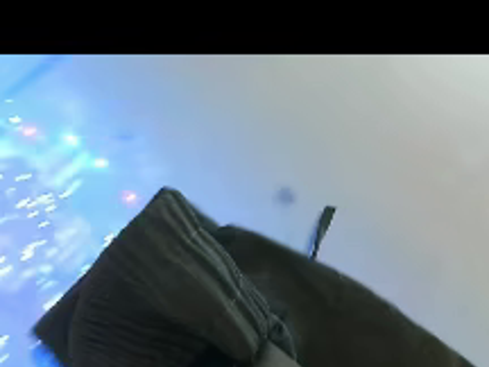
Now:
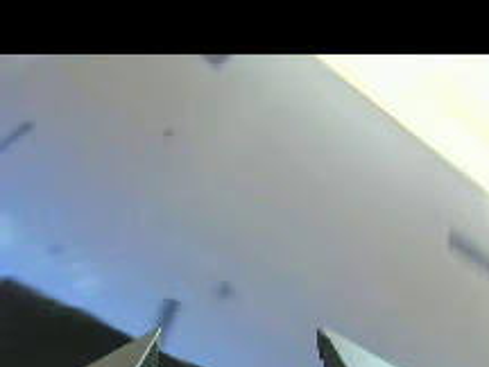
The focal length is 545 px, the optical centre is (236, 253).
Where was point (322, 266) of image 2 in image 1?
out of view
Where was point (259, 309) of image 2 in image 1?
[428, 219]
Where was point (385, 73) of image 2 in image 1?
out of view
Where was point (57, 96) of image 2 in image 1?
out of view
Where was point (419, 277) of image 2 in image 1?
out of view
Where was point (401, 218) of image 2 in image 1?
out of view
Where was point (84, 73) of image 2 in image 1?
out of view
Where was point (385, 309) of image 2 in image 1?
out of view
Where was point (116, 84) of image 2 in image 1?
out of view
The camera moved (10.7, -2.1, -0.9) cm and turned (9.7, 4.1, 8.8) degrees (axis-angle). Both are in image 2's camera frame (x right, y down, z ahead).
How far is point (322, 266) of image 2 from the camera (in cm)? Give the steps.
Same point in image 1: out of view, so can't triangulate
Depth ~ 51.8 cm
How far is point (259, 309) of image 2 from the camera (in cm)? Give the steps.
Same point in image 1: (428, 219)
Lens distortion: small
With the camera's turn undone = (428, 219) rotated by (-9.7, -4.1, -8.8) degrees = (385, 285)
Disparity in x = 385 - 259 = 126 px
Pixels from centre = 385 - 236 = 149 px
Depth = (focal length * move right - pixels from centre * move ahead) / disparity = (545 * 10.7 - 149 * (-0.9)) / 126 = (5831.5 - (-134.1)) / 126 = 5965.6 / 126 = 47.3 cm
